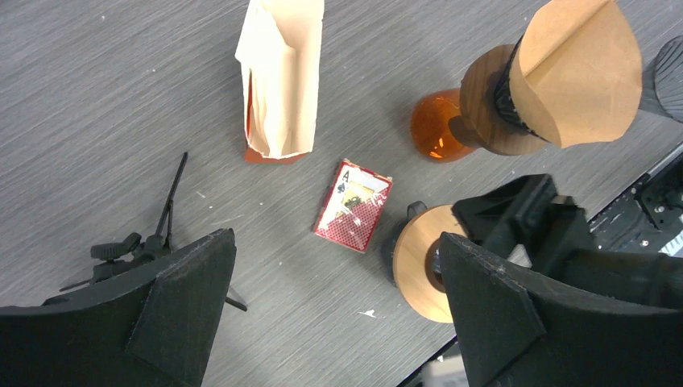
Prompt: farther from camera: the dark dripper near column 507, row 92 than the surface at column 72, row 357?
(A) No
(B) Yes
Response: B

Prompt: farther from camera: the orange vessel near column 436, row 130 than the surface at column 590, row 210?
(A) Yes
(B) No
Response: B

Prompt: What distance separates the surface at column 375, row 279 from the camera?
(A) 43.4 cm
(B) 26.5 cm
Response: A

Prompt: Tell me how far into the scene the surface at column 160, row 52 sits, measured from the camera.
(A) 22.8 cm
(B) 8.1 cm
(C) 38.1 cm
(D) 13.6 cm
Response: C

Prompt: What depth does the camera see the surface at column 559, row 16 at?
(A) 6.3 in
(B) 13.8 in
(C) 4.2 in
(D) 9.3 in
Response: D

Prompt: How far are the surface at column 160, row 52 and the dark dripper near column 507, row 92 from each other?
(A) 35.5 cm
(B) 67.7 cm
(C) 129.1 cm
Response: A

